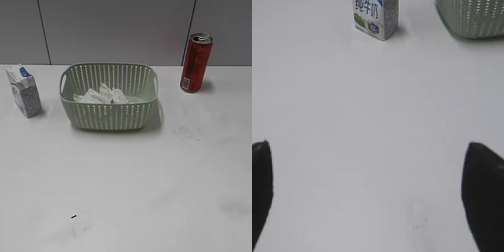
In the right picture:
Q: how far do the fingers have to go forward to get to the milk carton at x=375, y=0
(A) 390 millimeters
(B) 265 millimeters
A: (A) 390 millimeters
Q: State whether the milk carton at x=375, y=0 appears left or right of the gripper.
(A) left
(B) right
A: (B) right
